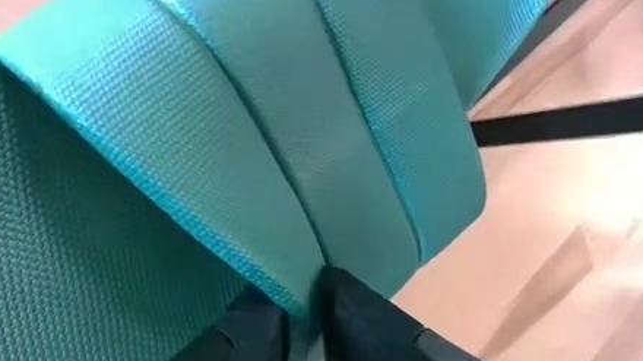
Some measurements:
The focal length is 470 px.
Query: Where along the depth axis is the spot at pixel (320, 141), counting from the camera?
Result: 11.2cm
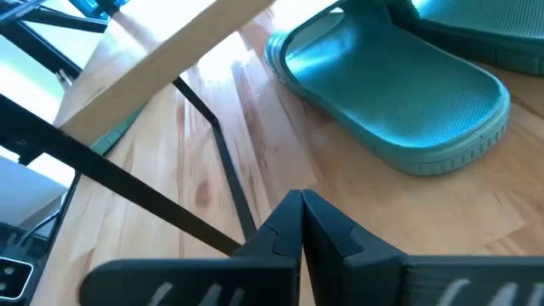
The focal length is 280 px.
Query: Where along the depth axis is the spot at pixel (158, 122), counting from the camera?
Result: 42.0cm
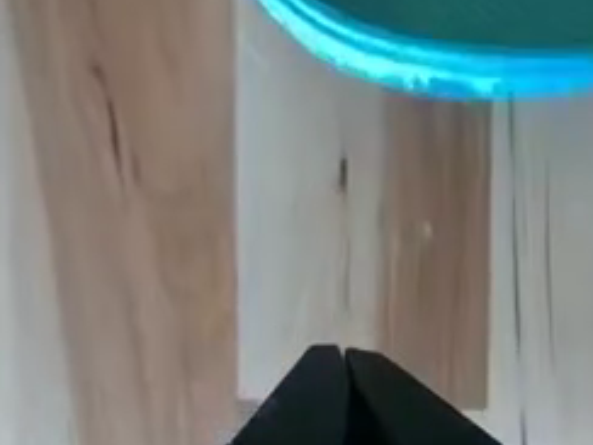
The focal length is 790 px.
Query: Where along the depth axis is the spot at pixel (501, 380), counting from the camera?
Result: 13.6cm
